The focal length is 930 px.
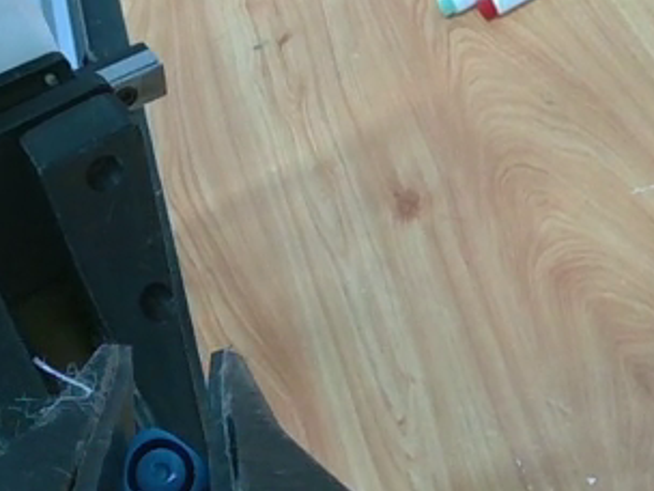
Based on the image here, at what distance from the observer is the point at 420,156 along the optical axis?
0.436 metres

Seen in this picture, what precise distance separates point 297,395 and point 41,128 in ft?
0.825

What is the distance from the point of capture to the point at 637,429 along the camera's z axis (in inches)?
13.82

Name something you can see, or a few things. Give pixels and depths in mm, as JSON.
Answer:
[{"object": "blue cap", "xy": [162, 472], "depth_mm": 117}]

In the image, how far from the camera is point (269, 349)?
42.0 centimetres

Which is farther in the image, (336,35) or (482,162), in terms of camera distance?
(336,35)

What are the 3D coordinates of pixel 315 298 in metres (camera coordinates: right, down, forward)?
(-0.007, 0.024, 0.423)

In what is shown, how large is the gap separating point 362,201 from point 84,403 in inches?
12.97

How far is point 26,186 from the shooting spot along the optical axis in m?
0.178

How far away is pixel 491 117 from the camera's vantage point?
432mm

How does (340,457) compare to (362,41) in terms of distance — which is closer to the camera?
(340,457)

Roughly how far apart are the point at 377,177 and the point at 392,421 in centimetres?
11.7

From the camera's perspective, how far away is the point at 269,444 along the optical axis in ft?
0.335

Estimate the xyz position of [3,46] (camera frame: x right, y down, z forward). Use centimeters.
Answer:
(-6.4, -3.9, 17.6)

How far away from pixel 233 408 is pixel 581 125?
33.1cm

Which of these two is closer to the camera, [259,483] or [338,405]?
[259,483]

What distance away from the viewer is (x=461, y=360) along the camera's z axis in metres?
0.386

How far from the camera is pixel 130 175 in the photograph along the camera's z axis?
0.585 ft
